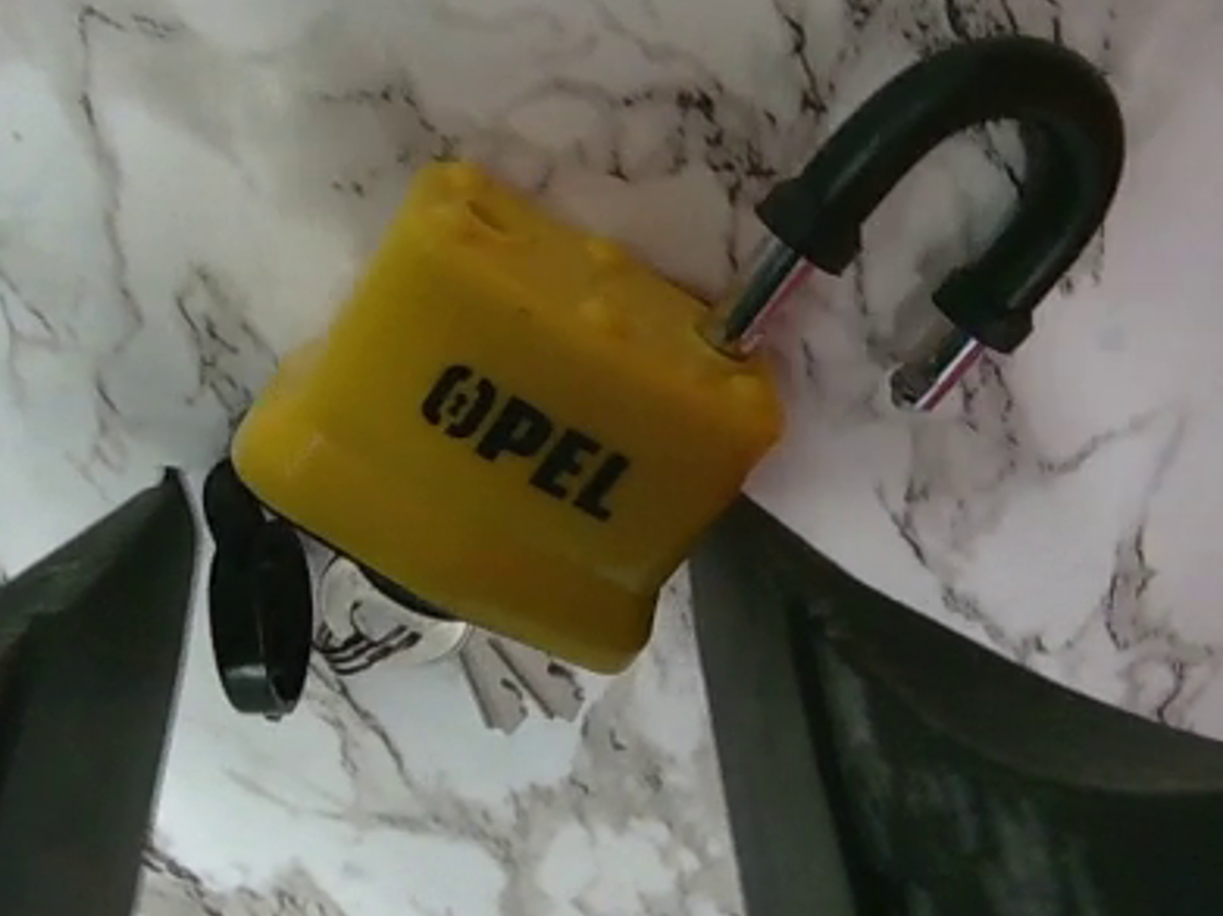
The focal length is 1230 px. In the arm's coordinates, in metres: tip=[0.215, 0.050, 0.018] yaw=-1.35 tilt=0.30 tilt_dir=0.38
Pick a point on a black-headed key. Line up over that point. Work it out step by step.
Black-headed key: at (258, 595)
Going straight down, the gripper lands at: (442, 473)
Error right in the picture ≈ -0.021 m
Error up in the picture ≈ -0.009 m
Picture right, in the arm's axes = (cos(yaw), sin(yaw)) = (cos(-1.35), sin(-1.35)) = (0.219, -0.976)
Picture up, in the arm's axes = (-sin(yaw), cos(yaw)) = (0.976, 0.219)
Move = error right × picture right + error up × picture up = -0.021 × (0.219, -0.976) + (-0.009) × (0.976, 0.219) = (-0.013, 0.019) m
New position = tip + move = (0.215, 0.050) + (-0.013, 0.019) = (0.202, 0.069) m
Distance to move = √((-0.013)² + 0.019²) = 0.023 m
Lined up to begin with (within 0.02 m)? 0.023 ≥ 0.02, so no
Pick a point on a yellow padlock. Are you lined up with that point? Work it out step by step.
Yellow padlock: at (498, 426)
Going straight down, the gripper lands at: (442, 473)
Error right in the picture ≈ 0.008 m
Error up in the picture ≈ 0.026 m
Picture right, in the arm's axes = (cos(yaw), sin(yaw)) = (cos(-1.35), sin(-1.35)) = (0.219, -0.976)
Picture up, in the arm's axes = (-sin(yaw), cos(yaw)) = (0.976, 0.219)
Move = error right × picture right + error up × picture up = 0.008 × (0.219, -0.976) + 0.026 × (0.976, 0.219) = (0.027, -0.002) m
New position = tip + move = (0.215, 0.050) + (0.027, -0.002) = (0.242, 0.048) m
Distance to move = √(0.027² + (-0.002)²) = 0.027 m
Lined up (within 0.02 m)? 0.027 ≥ 0.02, so no
